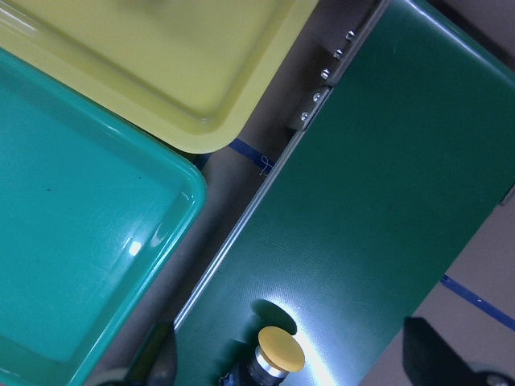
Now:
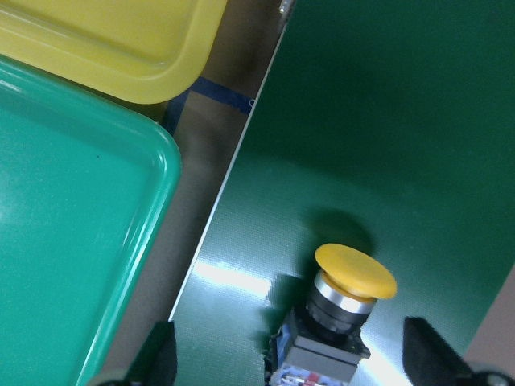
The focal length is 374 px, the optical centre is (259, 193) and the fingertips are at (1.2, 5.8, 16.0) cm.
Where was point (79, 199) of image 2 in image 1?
[119, 206]
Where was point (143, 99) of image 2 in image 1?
[191, 149]
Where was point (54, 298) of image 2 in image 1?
[81, 278]
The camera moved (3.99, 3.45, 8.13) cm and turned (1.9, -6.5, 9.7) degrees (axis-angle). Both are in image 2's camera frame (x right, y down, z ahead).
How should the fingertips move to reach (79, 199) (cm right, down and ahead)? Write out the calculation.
Match in image 1: (119, 206)
Lens distortion: small
Corrected for the turn = (119, 206) rotated by (-1.9, 6.5, -9.7) degrees = (170, 237)
Parallax in x = 170 - 79 = 91 px
Pixels from centre = 170 - 259 = -89 px
Depth = (focal length × move right - pixels from centre × move ahead) / parallax = (374 × 3.99 - (-89) × 8.13) / 91 = (1492.26 - (-723.57)) / 91 = 2215.83 / 91 = 24.3 cm
Right of the camera = (x - centre x) × depth / focal length = (79 - 259) × 24.3 / 374 = -11.7 cm
Down from the camera = (y - centre y) × depth / focal length = (199 - 193) × 24.3 / 374 = 0.4 cm
From the fingertips = (right, down, depth) - fingertips = (-11.7, 0.4, 24.3) - (1.2, 5.8, 16.0) = (-12.9, -5.4, 8.3) cm
Would closing now pinch that exact spot? no
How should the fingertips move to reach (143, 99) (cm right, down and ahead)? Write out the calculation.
Match in image 1: (191, 149)
Lens distortion: small
Corrected for the turn = (191, 149) rotated by (-1.9, 6.5, -9.7) degrees = (229, 170)
Parallax in x = 229 - 143 = 86 px
Pixels from centre = 229 - 259 = -30 px
Depth = (focal length × move right - pixels from centre × move ahead) / parallax = (374 × 3.99 - (-30) × 8.13) / 86 = (1492.26 - (-243.9)) / 86 = 1736.16 / 86 = 20.2 cm
Right of the camera = (x - centre x) × depth / focal length = (143 - 259) × 20.2 / 374 = -6.3 cm
Down from the camera = (y - centre y) × depth / focal length = (99 - 193) × 20.2 / 374 = -5.1 cm
From the fingertips = (right, down, depth) - fingertips = (-6.3, -5.1, 20.2) - (1.2, 5.8, 16.0) = (-7.5, -10.9, 4.2) cm
Would closing now pinch that exact spot? no
